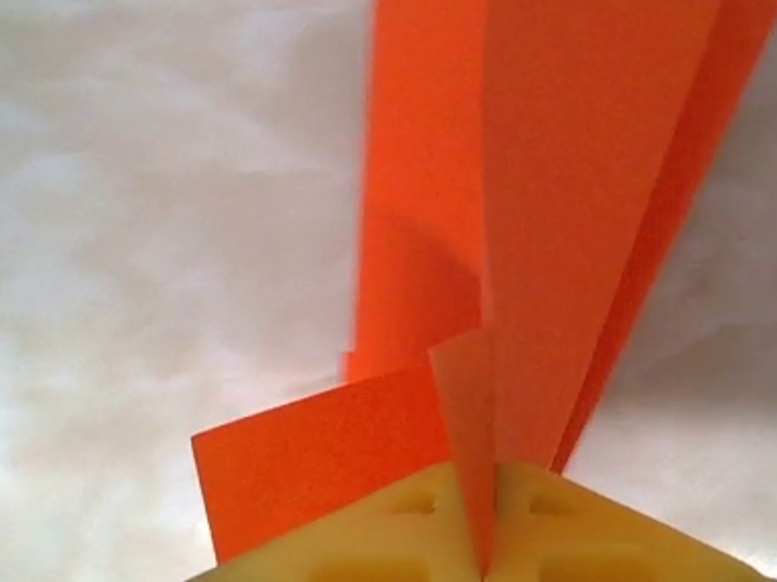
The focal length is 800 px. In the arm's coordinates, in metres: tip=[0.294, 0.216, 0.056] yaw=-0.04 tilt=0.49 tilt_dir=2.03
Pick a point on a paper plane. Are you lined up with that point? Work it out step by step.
Paper plane: pixel (602, 99)
Where the gripper would land: (535, 426)
Gap right in the image ≈ 0.010 m
Gap up in the image ≈ 0.051 m
Image right, in the arm's axes = (cos(yaw), sin(yaw)) = (cos(-0.04), sin(-0.04)) = (0.999, -0.040)
Image up, in the arm's axes = (-sin(yaw), cos(yaw)) = (0.040, 0.999)
Move = gap right × image right + gap up × image up = 0.010 × (0.999, -0.040) + 0.051 × (0.040, 0.999) = (0.012, 0.051) m
New position = tip + move = (0.294, 0.216) + (0.012, 0.051) = (0.306, 0.267) m
Distance to move = √(0.012² + 0.051²) = 0.052 m
Lined up (within 0.02 m)? 0.052 ≥ 0.02, so no
